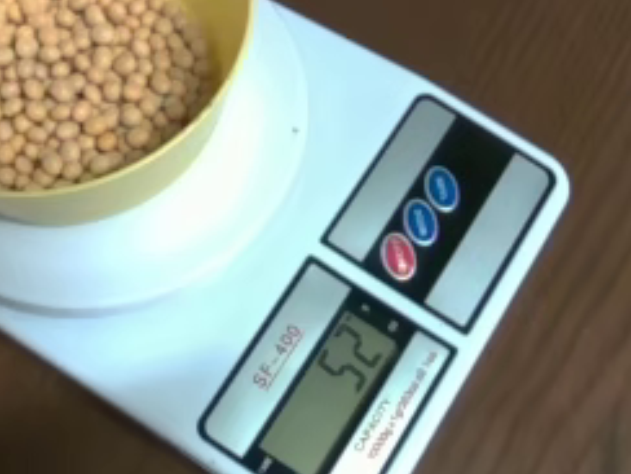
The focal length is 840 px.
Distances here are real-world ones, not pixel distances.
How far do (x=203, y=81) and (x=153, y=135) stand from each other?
0.085 feet

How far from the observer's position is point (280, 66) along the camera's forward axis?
283mm

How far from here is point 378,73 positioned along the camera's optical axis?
30.0cm

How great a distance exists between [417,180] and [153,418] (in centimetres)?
11.7

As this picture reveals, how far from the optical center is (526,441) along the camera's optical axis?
272 millimetres

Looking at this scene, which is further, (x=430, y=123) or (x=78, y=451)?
(x=430, y=123)

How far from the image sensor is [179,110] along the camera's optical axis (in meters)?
0.259

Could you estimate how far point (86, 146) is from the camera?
252 mm

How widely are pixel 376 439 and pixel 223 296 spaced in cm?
6.4

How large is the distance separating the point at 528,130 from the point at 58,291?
0.591 ft

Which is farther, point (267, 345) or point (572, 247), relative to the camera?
point (572, 247)

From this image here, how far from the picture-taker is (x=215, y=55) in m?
0.270

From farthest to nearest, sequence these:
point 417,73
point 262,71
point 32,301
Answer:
point 417,73, point 262,71, point 32,301

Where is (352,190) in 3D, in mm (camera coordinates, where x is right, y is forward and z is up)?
(11, 282, 15)

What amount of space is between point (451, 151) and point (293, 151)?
0.056 m

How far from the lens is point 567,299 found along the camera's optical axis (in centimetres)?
29.3

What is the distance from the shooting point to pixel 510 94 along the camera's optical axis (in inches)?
12.90

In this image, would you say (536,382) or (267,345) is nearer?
(267,345)

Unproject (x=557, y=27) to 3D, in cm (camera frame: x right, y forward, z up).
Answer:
(9.2, 34.2, 8.0)

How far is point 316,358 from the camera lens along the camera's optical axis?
0.260 m

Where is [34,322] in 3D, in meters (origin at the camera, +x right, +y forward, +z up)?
(-0.088, 0.254, -0.027)

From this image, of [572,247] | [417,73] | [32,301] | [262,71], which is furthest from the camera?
[417,73]

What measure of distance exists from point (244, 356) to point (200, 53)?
0.321 feet
